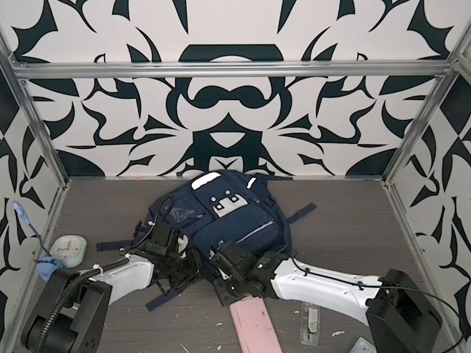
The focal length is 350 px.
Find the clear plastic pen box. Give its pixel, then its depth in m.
(310, 314), 0.906 m
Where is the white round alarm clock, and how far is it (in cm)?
(71, 249), 101.1 cm
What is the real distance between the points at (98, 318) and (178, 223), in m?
0.553
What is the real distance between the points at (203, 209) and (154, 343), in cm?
42.4
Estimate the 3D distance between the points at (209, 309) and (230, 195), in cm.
37.7
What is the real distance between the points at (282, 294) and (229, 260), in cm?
13.1
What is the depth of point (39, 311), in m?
0.493
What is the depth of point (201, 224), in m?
1.030
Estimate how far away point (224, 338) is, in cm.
88.1
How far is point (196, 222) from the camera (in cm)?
105.3
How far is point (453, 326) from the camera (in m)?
0.957
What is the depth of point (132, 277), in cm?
63.2
